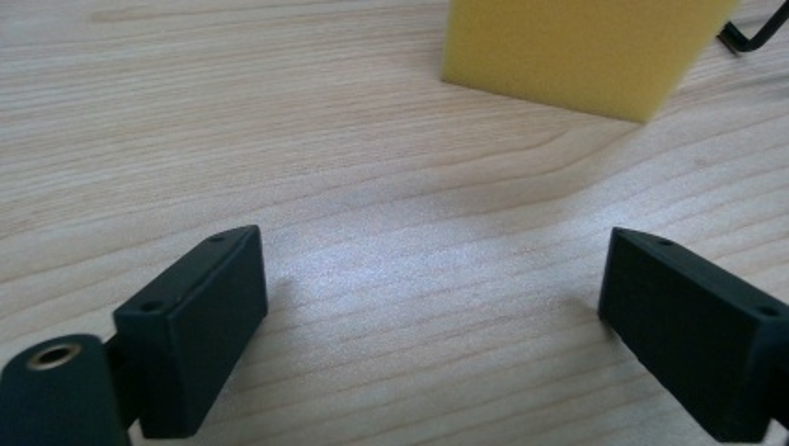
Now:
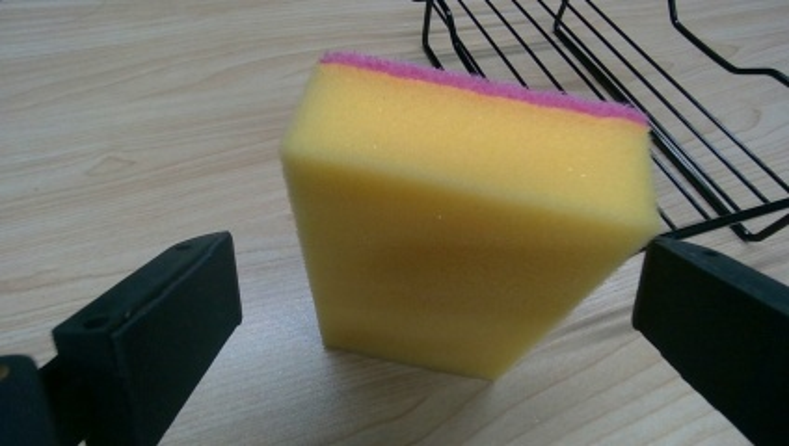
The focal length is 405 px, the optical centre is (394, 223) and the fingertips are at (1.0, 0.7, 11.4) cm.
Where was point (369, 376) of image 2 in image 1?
[495, 110]
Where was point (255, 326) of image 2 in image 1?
[360, 60]
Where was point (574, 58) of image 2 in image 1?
out of view
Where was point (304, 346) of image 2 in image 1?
[417, 80]
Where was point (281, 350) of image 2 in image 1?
[392, 82]
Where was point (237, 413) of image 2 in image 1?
[345, 130]
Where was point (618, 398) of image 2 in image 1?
out of view
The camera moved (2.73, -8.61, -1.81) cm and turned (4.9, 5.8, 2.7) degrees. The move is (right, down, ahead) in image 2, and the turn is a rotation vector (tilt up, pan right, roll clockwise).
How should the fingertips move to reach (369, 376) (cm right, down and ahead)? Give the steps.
Match in image 1: (495, 110)
Lens distortion: small
With the camera's turn undone = (495, 110) rotated by (-4.9, -5.8, -2.7) degrees = (446, 145)
Parallax in y = 145 - 376 = -231 px
Pixels from centre = 145 - 223 = -78 px
Depth = (focal length × move down - pixels from centre × move ahead) / parallax = (405 × (-8.61) - (-78) × (-1.81)) / (-231) = (-3487.05 - 141.18) / (-231) = -3628.23 / (-231) = 15.7 cm
Right of the camera = (x - centre x) × depth / focal length = (369 - 394) × 15.7 / 405 = -1.0 cm
Down from the camera = (y - centre y) × depth / focal length = (376 - 223) × 15.7 / 405 = 5.9 cm
Offset = (right, down, depth) - fingertips = (-1.0, 5.9, 15.7) - (1.0, 0.7, 11.4) = (-2.0, 5.2, 4.3) cm
Between the fingers? no
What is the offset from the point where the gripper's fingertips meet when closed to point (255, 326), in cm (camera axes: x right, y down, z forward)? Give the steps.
Match in image 1: (360, 60)
Lens distortion: small
With the camera's turn undone = (360, 60) rotated by (-4.9, -5.8, -2.7) degrees = (313, 100)
Parallax in y = 100 - 326 = -226 px
Pixels from centre = 100 - 223 = -123 px
Depth = (focal length × move down - pixels from centre × move ahead) / parallax = (405 × (-8.61) - (-123) × (-1.81)) / (-226) = (-3487.05 - 222.63) / (-226) = -3709.68 / (-226) = 16.4 cm
Right of the camera = (x - centre x) × depth / focal length = (255 - 394) × 16.4 / 405 = -5.6 cm
Down from the camera = (y - centre y) × depth / focal length = (326 - 223) × 16.4 / 405 = 4.2 cm
Offset = (right, down, depth) - fingertips = (-5.6, 4.2, 16.4) - (1.0, 0.7, 11.4) = (-6.6, 3.5, 5.0) cm
Between the fingers? no
